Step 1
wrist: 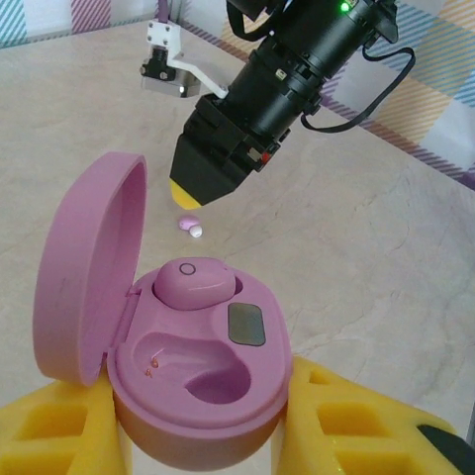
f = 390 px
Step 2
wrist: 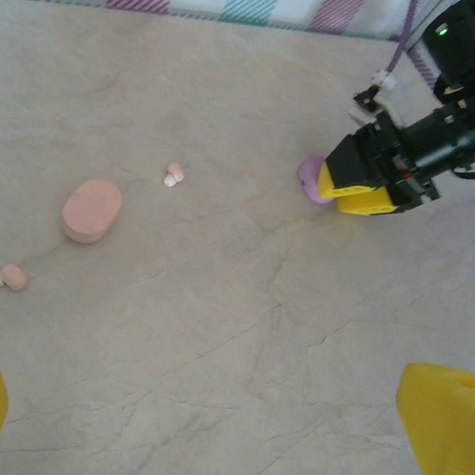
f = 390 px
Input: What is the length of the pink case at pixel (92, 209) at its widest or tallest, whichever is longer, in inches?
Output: 2.5 inches.
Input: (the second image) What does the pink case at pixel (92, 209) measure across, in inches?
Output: 1.7 inches.
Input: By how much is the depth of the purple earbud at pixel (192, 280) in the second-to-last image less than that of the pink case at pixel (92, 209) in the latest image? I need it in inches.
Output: 9.3 inches.
